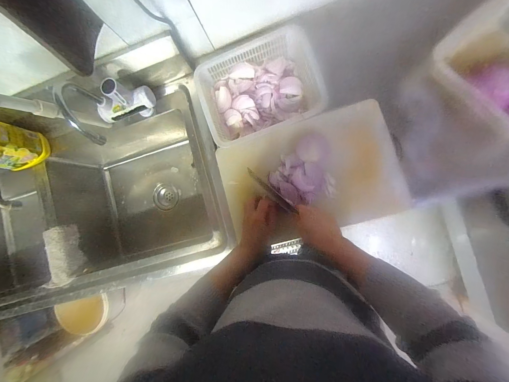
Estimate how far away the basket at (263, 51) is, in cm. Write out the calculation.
Endpoints: (200, 106), (318, 64)
Physical size ≈ 34.0 cm
Size in pixels = √((318 − 200)² + (106 − 64)²) = 125 px
Focal length ≈ 230 px
Distance = focal length × physical size ÷ size in pixels = 230 × 34.0 ÷ 125 = 62.6 cm
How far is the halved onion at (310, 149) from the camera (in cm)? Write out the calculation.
Endpoints: (295, 149), (329, 149)
Physical size ≈ 8.8 cm
Size in pixels = 329 − 295 = 34 px
Distance = focal length × physical size ÷ size in pixels = 230 × 8.8 ÷ 34 = 59.5 cm
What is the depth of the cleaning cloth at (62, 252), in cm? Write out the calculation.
Endpoints: (64, 225), (64, 285)
Physical size ≈ 19.1 cm
Size in pixels = 285 − 225 = 60 px
Distance = focal length × physical size ÷ size in pixels = 230 × 19.1 ÷ 60 = 73.2 cm
